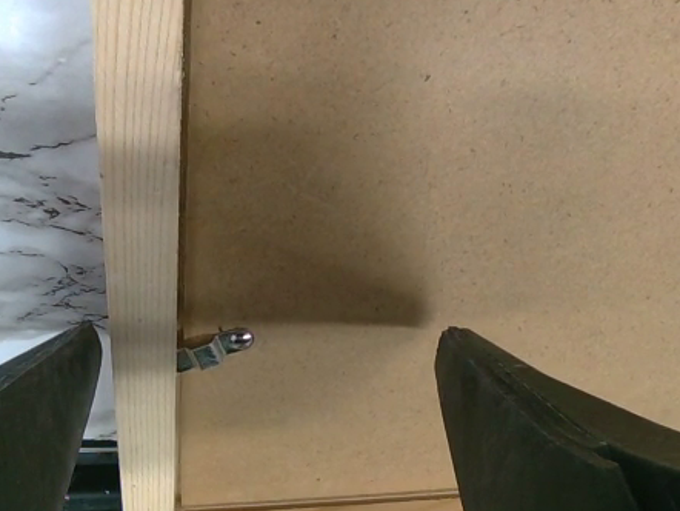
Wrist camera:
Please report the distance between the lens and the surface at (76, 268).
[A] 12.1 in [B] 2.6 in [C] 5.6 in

[C]

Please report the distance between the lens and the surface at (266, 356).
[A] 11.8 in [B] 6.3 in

[B]

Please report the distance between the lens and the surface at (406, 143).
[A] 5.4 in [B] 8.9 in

[A]

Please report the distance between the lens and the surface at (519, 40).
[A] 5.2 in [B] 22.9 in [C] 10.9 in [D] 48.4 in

[A]

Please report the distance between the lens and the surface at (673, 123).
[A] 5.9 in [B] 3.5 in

[A]

